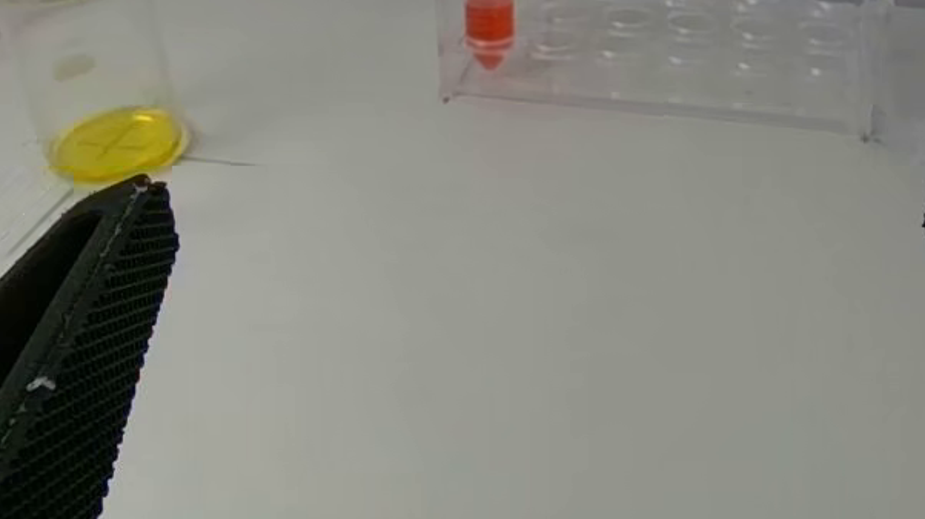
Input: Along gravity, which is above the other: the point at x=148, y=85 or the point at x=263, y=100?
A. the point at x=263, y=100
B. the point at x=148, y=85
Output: B
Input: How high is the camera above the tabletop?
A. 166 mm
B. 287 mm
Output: B
